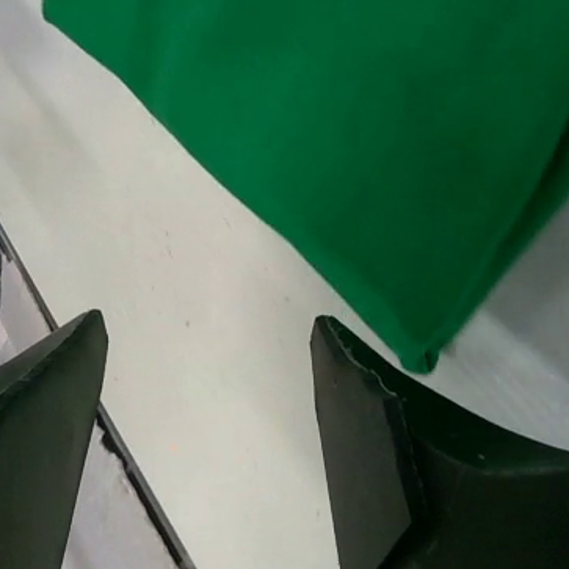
Input: From the tips of the fingers, how far is it to the green cloth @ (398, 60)? (Unit: centimeters) Round it.
Output: about 8 centimeters
